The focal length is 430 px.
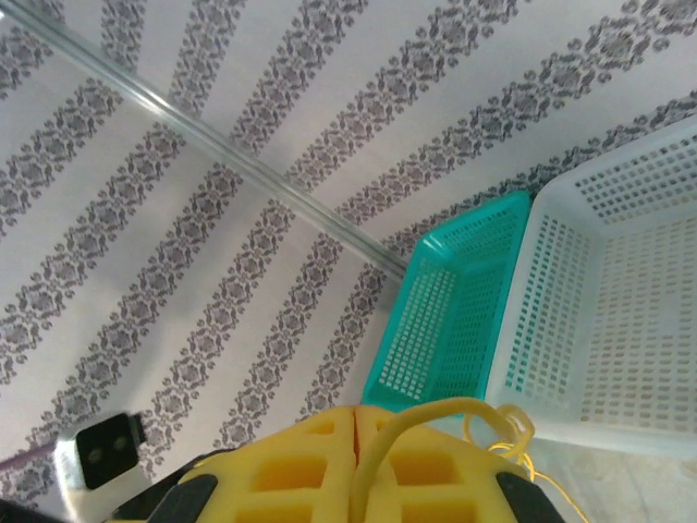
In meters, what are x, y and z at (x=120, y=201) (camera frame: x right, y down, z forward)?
(-0.422, -0.120, 0.787)

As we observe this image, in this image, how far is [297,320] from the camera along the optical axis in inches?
36.01

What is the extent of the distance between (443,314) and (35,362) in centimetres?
68.9

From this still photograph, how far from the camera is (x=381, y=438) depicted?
0.067m

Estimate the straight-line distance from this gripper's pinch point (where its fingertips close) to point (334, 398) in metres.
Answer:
0.864

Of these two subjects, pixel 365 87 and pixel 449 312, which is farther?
pixel 449 312

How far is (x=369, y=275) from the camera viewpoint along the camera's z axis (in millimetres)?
1025

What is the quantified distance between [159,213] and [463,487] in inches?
33.71

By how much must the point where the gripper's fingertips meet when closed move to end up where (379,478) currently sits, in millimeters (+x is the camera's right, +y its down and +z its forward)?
(4, -4, -30)

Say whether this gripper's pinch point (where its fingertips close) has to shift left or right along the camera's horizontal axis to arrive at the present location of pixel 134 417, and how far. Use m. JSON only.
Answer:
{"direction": "left", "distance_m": 0.160}

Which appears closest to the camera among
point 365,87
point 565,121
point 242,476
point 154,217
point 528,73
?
point 242,476

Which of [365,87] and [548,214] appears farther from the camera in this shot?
[365,87]

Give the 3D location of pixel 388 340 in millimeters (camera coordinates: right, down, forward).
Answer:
(68, 128, 740)

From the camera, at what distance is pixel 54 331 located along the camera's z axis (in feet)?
2.292

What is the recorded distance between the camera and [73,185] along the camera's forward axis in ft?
2.468

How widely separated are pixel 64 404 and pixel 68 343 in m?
0.098

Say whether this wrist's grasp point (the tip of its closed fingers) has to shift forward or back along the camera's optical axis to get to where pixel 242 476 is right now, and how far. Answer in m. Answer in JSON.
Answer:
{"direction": "back", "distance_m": 0.030}

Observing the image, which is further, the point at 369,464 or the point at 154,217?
the point at 154,217

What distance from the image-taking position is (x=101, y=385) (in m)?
0.717

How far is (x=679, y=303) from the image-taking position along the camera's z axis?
457 millimetres

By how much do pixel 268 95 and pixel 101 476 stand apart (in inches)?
24.82

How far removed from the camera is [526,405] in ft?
1.577

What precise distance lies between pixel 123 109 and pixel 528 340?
0.819 metres

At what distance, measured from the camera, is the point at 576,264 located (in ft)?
1.871

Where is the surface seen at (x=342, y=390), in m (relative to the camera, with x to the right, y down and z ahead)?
(-0.014, 0.271, 0.933)

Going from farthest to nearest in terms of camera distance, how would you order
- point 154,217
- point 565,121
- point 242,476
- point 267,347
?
1. point 267,347
2. point 154,217
3. point 565,121
4. point 242,476

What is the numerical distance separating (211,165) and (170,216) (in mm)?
142
